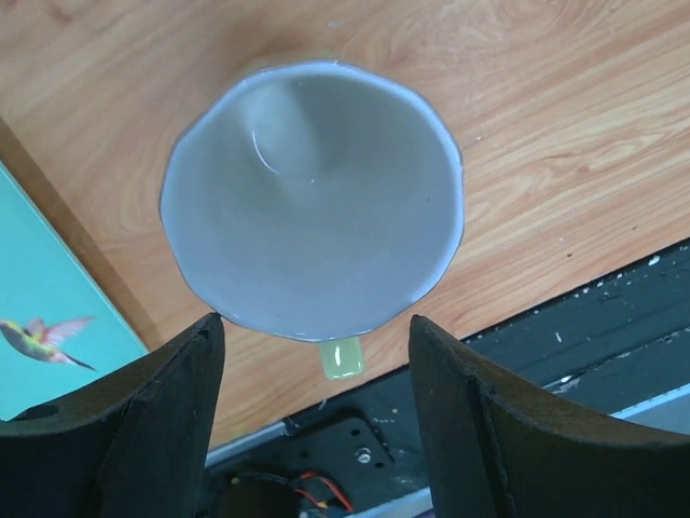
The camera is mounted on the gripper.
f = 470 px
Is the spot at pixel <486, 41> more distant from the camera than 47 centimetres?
Nope.
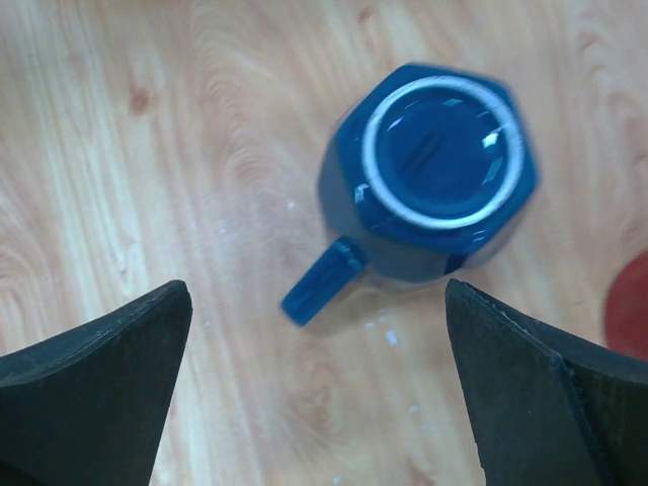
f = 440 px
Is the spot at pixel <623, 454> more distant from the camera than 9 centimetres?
Nope.
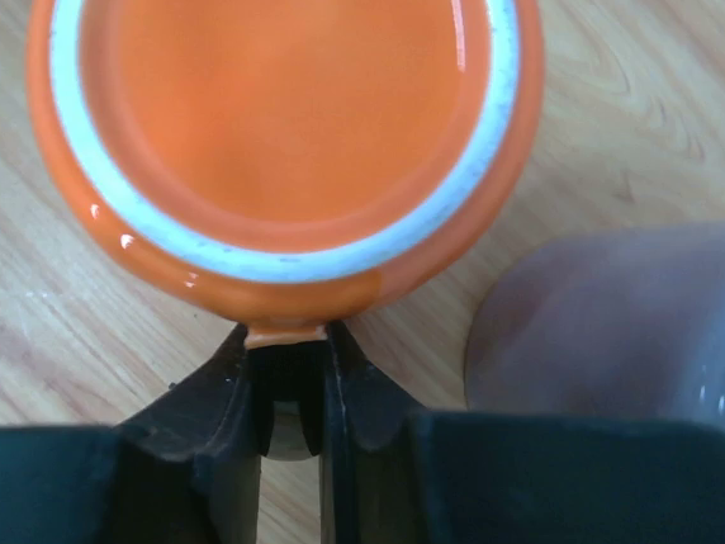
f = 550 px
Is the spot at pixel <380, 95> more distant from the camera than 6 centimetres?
Yep.
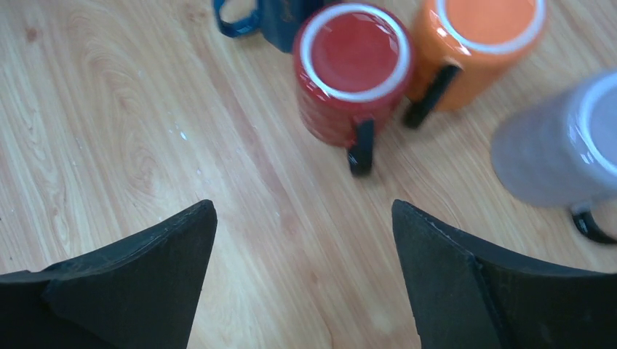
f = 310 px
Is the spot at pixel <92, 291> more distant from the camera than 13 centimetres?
Nope.
